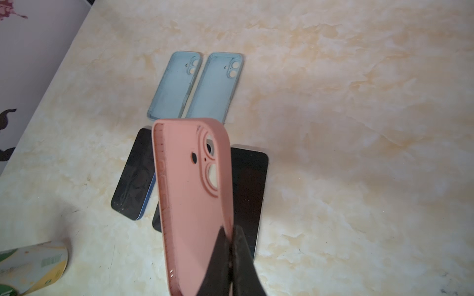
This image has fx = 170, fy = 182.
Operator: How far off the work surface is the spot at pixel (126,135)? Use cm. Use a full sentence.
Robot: Measured up from the work surface, the spot at pixel (126,135) is at 0.0 centimetres.
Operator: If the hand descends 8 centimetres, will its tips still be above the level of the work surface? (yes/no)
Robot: yes
